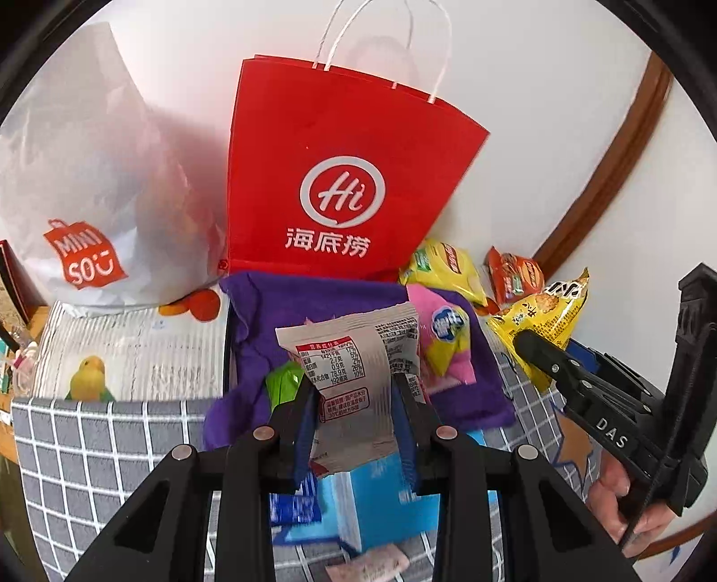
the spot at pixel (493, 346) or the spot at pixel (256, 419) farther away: The spot at pixel (493, 346)
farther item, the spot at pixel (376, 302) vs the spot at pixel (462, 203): The spot at pixel (462, 203)
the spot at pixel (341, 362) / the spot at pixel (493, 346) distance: 15.1 in
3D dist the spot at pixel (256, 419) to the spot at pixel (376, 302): 8.6 in
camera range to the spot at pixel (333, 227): 11.2 in
